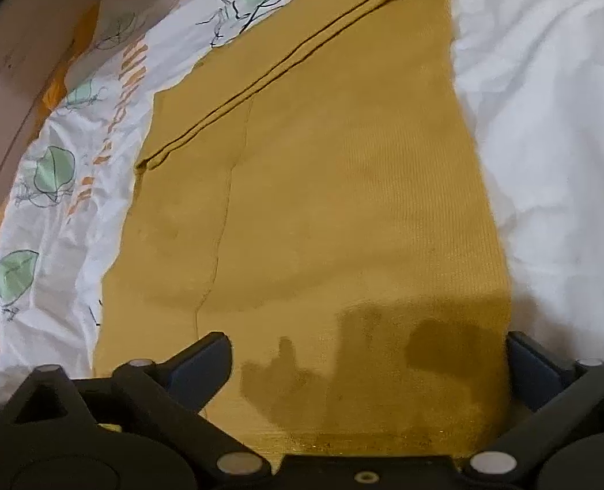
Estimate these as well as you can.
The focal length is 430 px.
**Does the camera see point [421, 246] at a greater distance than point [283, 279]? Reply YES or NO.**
NO.

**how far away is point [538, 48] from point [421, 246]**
11.8 centimeters.

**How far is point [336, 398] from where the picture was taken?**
17.1 centimeters.

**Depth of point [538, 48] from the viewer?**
17.3 centimeters.

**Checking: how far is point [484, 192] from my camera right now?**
16.4 centimeters.

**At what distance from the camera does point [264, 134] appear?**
31.9 centimeters.

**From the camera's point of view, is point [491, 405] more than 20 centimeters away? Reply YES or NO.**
NO.

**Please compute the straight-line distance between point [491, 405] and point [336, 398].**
6.6 centimeters.

